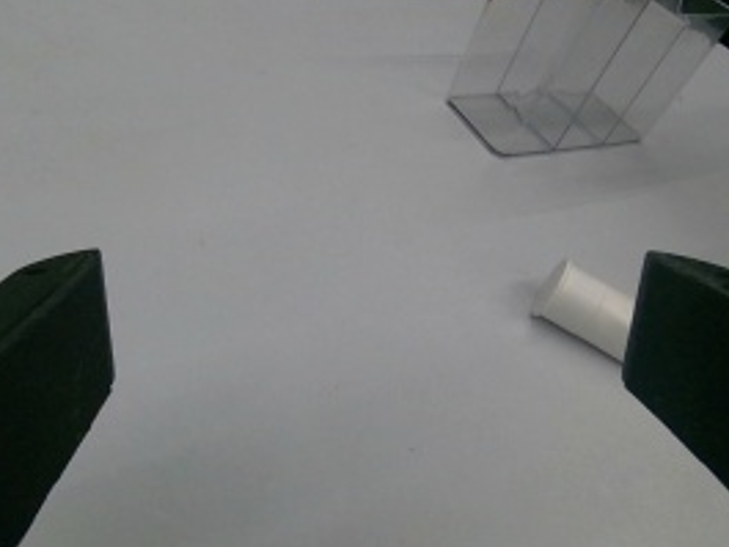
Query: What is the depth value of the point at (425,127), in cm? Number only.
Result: 34.0
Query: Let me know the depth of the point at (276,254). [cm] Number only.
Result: 24.2
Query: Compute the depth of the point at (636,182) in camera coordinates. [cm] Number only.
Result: 36.2
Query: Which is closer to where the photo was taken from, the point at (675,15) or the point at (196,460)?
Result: point at (196,460)
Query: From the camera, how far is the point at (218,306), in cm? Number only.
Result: 21.6
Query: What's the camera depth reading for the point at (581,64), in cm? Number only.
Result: 30.4
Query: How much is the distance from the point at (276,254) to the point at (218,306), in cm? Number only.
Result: 3.7
